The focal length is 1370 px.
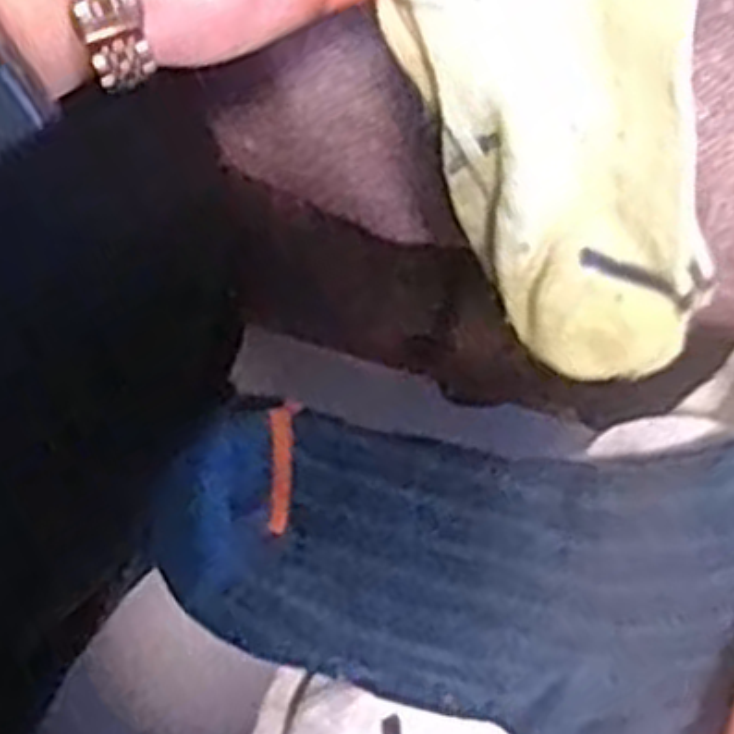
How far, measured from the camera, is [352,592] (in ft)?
1.118

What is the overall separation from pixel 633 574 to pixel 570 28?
4.99 inches

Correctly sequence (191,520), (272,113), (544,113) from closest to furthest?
(544,113) → (191,520) → (272,113)

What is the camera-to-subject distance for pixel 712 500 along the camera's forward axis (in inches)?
12.48

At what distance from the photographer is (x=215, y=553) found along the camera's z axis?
1.115 feet

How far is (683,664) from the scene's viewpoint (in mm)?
320

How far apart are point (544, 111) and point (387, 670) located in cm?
13.8

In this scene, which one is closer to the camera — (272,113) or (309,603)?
(309,603)

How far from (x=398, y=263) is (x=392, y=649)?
257 millimetres

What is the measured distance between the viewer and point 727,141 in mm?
427

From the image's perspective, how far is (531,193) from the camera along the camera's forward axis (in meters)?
0.329

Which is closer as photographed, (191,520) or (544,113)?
(544,113)

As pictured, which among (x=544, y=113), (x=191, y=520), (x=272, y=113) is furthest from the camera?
(x=272, y=113)

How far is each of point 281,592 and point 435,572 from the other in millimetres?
38

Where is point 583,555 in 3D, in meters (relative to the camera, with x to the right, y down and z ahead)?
(0.051, 0.044, 0.328)

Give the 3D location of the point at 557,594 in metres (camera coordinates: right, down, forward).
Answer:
(0.045, 0.053, 0.329)

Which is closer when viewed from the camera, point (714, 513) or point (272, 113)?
point (714, 513)

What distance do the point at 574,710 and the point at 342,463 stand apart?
0.268 ft

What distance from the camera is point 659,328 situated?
34.4 cm

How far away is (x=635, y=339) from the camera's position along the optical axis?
344 mm

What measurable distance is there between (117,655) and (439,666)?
501 mm

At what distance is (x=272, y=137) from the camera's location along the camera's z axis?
18.72 inches

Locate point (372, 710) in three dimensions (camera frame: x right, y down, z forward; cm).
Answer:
(0.1, 9.1, 37.2)
